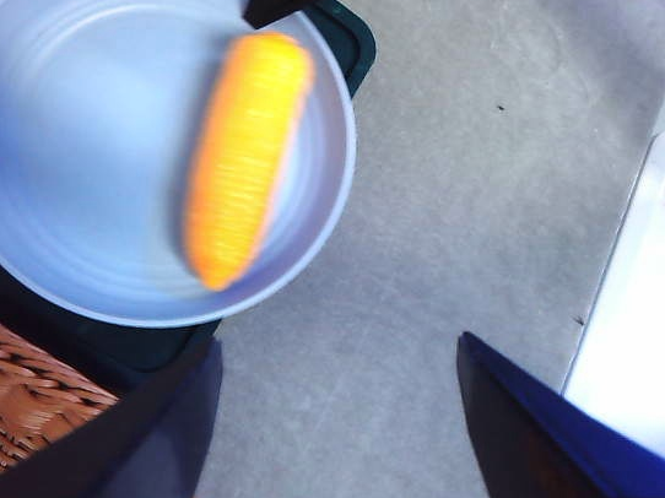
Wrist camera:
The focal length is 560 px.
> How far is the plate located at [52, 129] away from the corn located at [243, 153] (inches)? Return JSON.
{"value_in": 4}
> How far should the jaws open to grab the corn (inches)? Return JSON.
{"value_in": 2}
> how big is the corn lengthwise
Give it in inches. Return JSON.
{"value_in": 6}
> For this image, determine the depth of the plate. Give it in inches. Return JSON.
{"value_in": 12}
